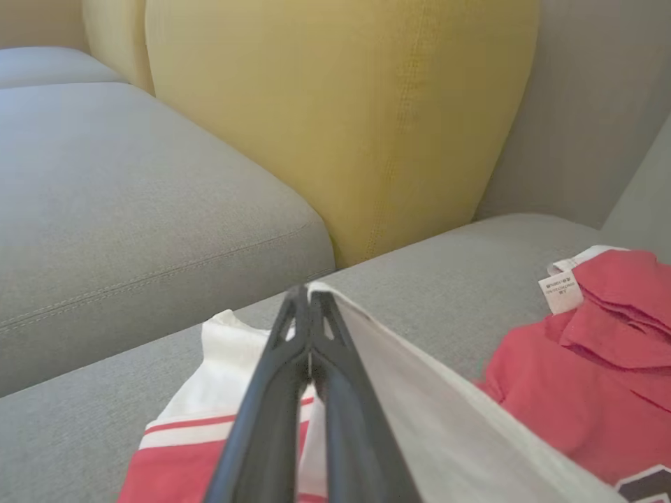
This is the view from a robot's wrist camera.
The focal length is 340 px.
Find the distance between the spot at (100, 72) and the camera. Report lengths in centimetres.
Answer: Approx. 121.9 cm.
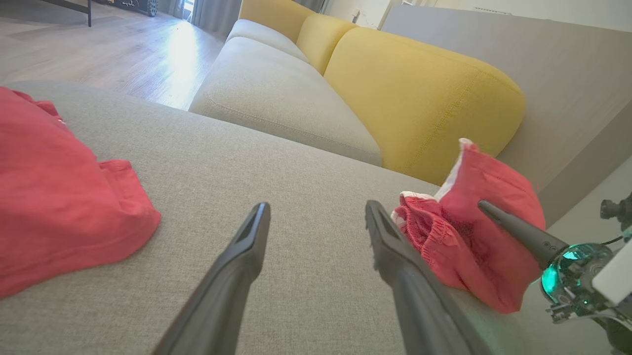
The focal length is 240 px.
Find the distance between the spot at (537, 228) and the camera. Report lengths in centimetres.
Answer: Approx. 21.9 cm.
